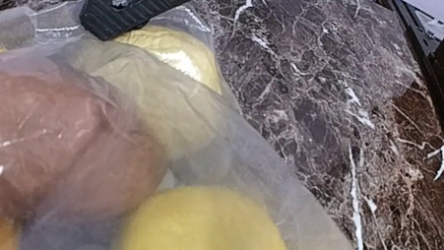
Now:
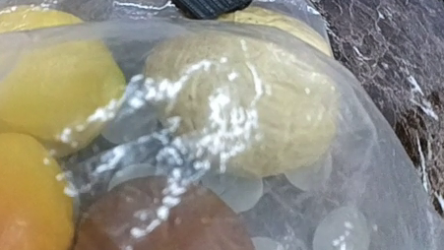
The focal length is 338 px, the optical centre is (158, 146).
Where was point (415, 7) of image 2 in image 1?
[365, 19]
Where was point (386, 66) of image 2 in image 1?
[323, 80]
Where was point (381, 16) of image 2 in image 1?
[325, 31]
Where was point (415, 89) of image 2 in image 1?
[352, 99]
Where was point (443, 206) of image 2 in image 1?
[373, 209]
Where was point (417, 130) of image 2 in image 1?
[350, 139]
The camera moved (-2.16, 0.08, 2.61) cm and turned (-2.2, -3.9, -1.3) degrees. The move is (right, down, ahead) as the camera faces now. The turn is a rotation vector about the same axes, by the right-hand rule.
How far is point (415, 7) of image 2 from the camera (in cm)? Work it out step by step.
Match in image 1: (365, 19)
Lens distortion: too large to triangulate
Depth by eye ≈ 29.3 cm
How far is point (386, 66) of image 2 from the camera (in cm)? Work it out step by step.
Match in image 1: (323, 80)
Lens distortion: too large to triangulate
Depth by eye ≈ 21.5 cm
